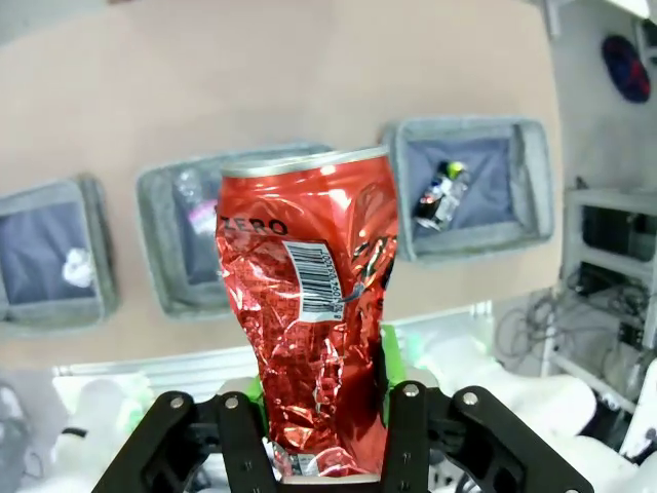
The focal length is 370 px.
Input: how far away is the spot at pixel (593, 123) from the camera in this shot
1. 93 centimeters 2. 166 centimeters
Output: 2. 166 centimeters
Input: Looking at this photo, is the spot at pixel (38, 61) farther from the camera than the crushed red can near (309, 340)?
1. No 2. Yes
Output: 2. Yes
Input: Please identify which of the spot at pixel (410, 209) and the spot at pixel (576, 190) is nearest the camera.
1. the spot at pixel (576, 190) 2. the spot at pixel (410, 209)
Output: 2. the spot at pixel (410, 209)
Input: What's the depth to the spot at pixel (549, 21)?
1. 67 centimeters 2. 14 centimeters 3. 144 centimeters 4. 31 centimeters
Output: 3. 144 centimeters
